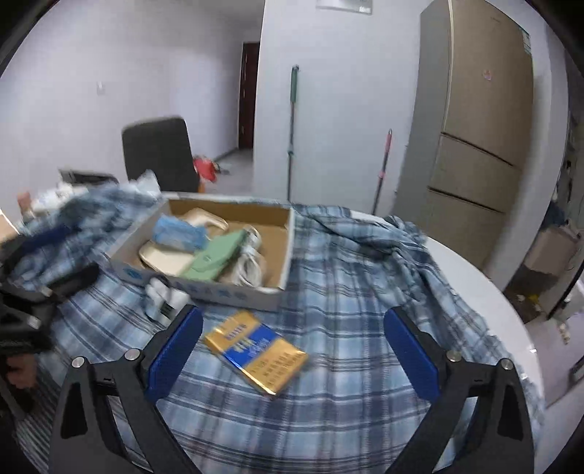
[INFO] distance from the surface at [204, 166] to the surface at [438, 129] (inches): 90.3
[INFO] closest to lens, the surface at [127, 347] or the surface at [230, 188]: surface at [127, 347]
[INFO] proximity winner the surface at [443, 133] vs the surface at [250, 123]: surface at [443, 133]
[INFO] the surface at [234, 273] camera distance (inches): 10.3
